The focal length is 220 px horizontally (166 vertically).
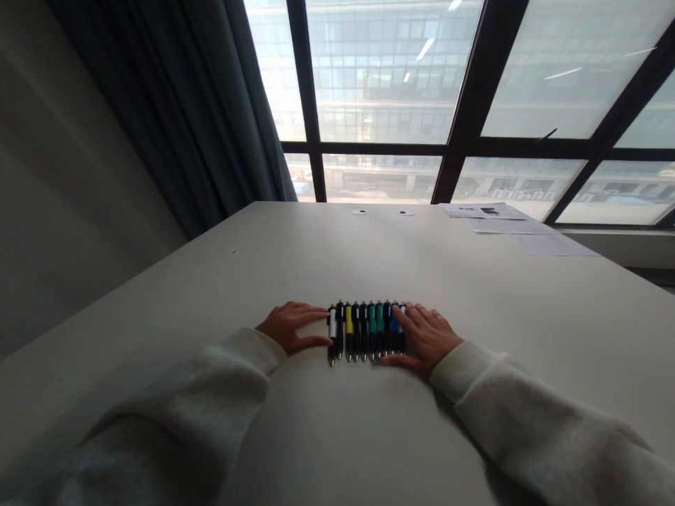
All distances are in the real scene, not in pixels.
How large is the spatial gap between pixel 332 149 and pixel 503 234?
1078mm

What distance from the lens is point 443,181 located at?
4.293 ft

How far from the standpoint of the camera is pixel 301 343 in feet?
1.148

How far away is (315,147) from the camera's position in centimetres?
126.4

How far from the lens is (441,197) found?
4.490ft

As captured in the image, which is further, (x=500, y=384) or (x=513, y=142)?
(x=513, y=142)

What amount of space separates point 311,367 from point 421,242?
53.5cm

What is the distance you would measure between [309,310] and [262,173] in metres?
1.159

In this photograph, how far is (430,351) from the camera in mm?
295

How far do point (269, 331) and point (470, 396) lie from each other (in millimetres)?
284

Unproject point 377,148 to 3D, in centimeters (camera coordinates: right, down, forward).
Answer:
(23.3, -78.6, 122.2)

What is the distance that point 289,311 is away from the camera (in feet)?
1.223

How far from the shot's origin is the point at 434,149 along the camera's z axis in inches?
47.65

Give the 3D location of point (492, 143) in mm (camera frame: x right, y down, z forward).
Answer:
(897, -845, 1159)

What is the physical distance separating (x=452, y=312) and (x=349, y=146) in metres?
1.261

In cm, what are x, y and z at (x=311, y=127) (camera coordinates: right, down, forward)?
(-13.3, -91.0, 122.3)

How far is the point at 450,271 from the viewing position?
52.2 centimetres

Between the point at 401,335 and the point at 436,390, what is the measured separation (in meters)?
0.103

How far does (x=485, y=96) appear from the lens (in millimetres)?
1000
